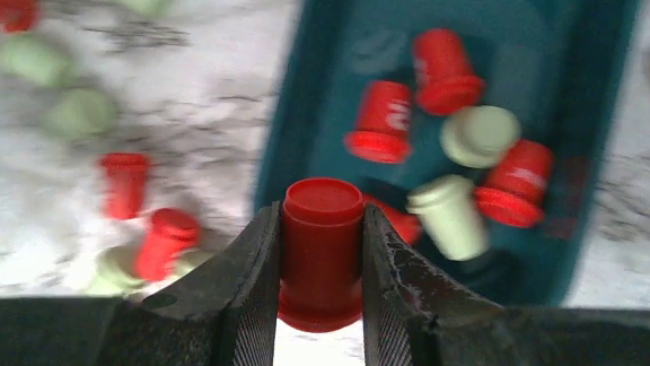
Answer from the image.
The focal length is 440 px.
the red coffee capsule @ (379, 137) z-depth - 25.3 cm
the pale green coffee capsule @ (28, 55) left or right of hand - Left
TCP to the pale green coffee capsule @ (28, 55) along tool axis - 17.7 cm
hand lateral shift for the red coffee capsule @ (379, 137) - Right by 3.4 cm
